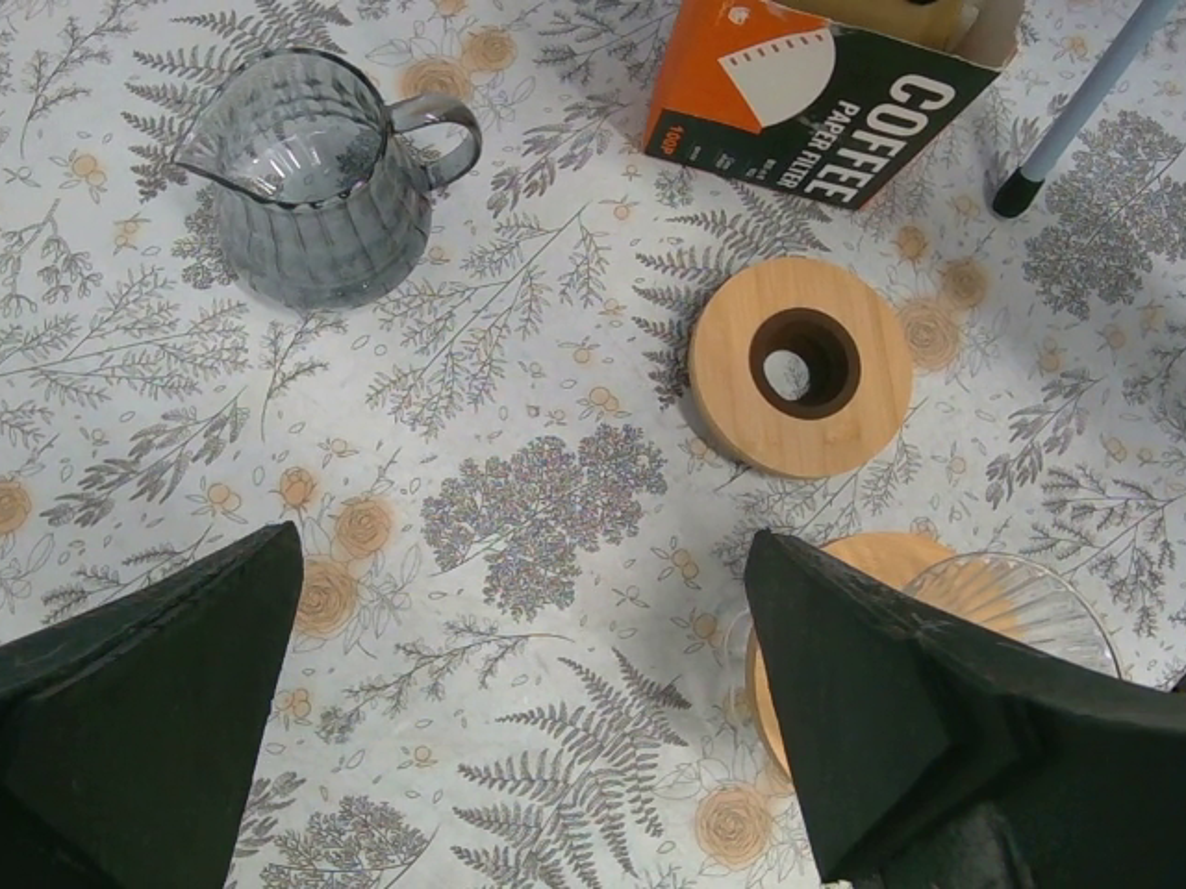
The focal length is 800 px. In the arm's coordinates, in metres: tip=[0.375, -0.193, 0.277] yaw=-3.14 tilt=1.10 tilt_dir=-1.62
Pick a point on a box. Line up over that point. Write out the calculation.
Box: at (801, 102)
Going straight down, the gripper lands at: (478, 605)
Gap right in the picture ≈ 0.149 m
Gap up in the picture ≈ 0.239 m
Picture right, in the arm's axes = (cos(yaw), sin(yaw)) = (cos(-3.14), sin(-3.14)) = (-1.000, -0.002)
Picture up, in the arm's axes = (-sin(yaw), cos(yaw)) = (0.002, -1.000)
Move = gap right × picture right + gap up × picture up = 0.149 × (-1.000, -0.002) + 0.239 × (0.002, -1.000) = (-0.149, -0.239) m
New position = tip + move = (0.375, -0.193) + (-0.149, -0.239) = (0.226, -0.432) m
Length of the move = √((-0.149)² + (-0.239)²) = 0.282 m
Already lined up (within 0.02 m)? 0.282 ≥ 0.02, so no
